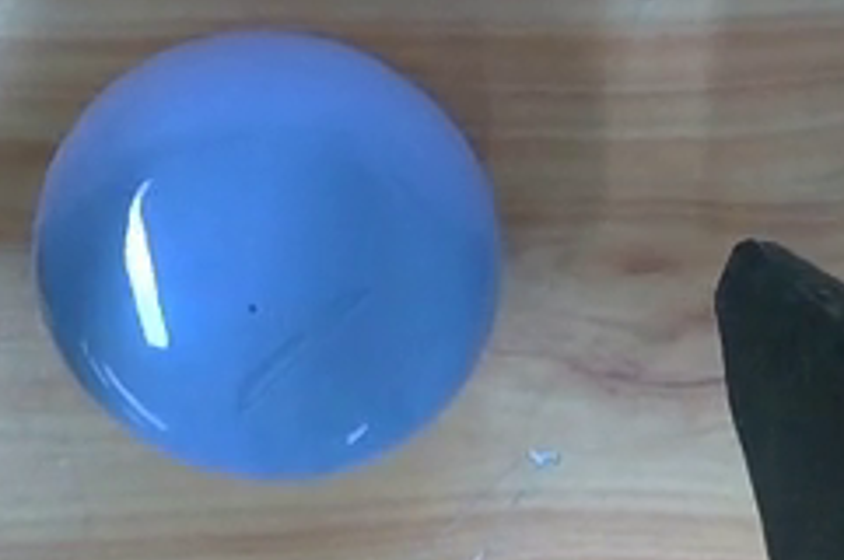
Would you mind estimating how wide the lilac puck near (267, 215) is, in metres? 0.048 m.
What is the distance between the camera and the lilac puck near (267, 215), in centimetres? 13.4 cm.
